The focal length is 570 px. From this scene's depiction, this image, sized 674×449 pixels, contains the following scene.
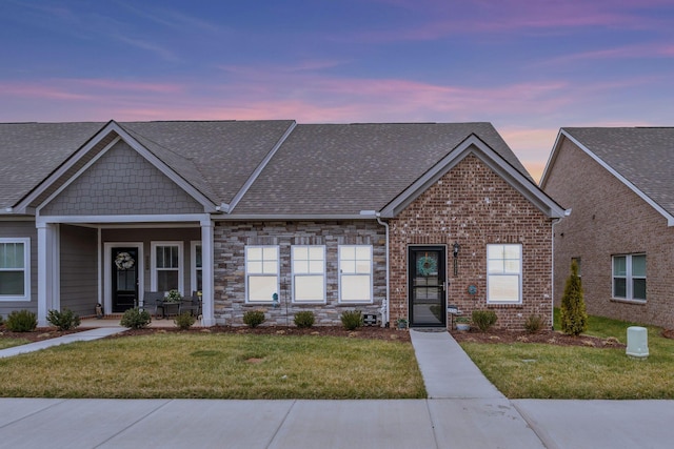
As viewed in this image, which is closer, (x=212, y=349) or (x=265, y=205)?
(x=212, y=349)

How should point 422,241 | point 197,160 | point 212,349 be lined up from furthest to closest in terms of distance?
point 197,160 → point 422,241 → point 212,349

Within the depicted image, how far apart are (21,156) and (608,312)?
20.7 metres

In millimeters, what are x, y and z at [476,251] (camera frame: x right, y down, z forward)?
(3701, 726, 15016)

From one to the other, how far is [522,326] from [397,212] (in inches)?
175

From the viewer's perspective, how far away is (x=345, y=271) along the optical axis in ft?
51.3

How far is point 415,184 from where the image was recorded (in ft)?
48.6

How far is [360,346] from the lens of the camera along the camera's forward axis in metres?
11.9

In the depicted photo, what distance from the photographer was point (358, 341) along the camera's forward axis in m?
12.8

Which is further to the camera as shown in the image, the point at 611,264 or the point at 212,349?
the point at 611,264

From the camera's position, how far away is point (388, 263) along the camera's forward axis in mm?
15258

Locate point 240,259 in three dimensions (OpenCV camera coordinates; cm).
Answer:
(-269, 97, 1579)

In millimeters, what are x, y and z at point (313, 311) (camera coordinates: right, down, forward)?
(-654, 2413, 15633)

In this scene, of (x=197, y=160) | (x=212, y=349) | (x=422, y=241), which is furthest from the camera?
(x=197, y=160)

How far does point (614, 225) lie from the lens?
61.6ft

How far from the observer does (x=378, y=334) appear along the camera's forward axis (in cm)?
1386

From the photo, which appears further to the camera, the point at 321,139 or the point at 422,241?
the point at 321,139

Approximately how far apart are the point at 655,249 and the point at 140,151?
1479 cm

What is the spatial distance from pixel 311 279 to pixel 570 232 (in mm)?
12264

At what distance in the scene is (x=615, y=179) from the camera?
60.3 ft

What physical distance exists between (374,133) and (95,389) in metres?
15.0

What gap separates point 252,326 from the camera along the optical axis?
600 inches

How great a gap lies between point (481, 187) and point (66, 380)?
10.8 metres
